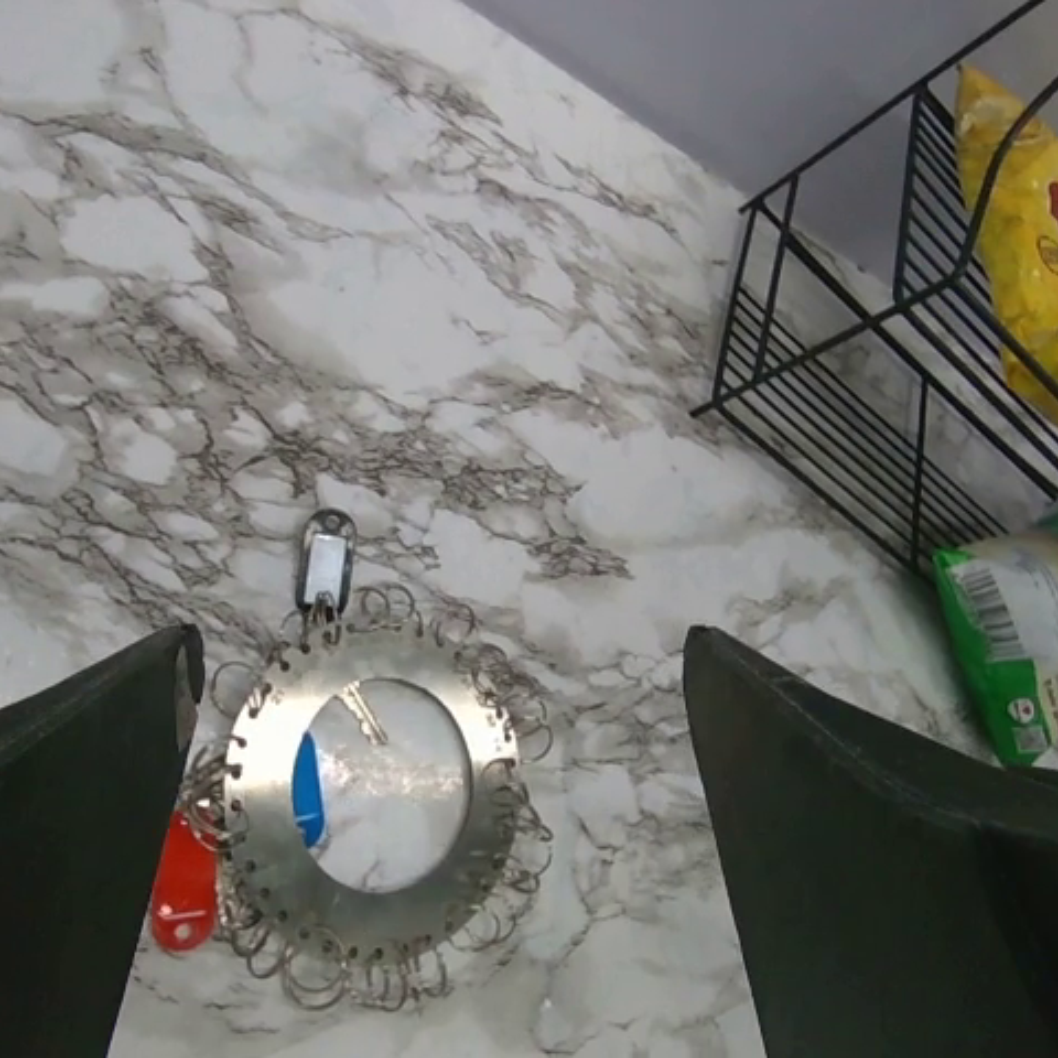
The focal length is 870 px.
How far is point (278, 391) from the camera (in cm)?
38.2
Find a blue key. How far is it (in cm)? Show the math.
Pixel: (307, 792)
Edge pixels: (300, 740), (314, 847)
Apparent span = √((314 − 300)² + (847 − 740)²) = 108 px
Physical span ≈ 4.2 cm
Depth = focal length × physical span ÷ apparent span = 870 × 4.2 ÷ 108 = 33.8 cm
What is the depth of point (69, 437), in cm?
32.8
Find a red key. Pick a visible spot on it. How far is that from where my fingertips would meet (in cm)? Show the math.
Where the fingertips would meet: pixel (438, 648), depth ≈ 14.9 cm
Red key: pixel (184, 887), depth ≈ 30.6 cm
Ahead = object depth − fingertip depth = 30.6 − 14.9 = 15.7 cm
Right of the fingertips ≈ -9.8 cm
Down from the fingertips ≈ 10.5 cm
Straight-line distance = √(ahead² + right² + down²) = √(15.7² + (-9.8)² + 10.5²) = 21.3 cm
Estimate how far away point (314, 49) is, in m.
0.444
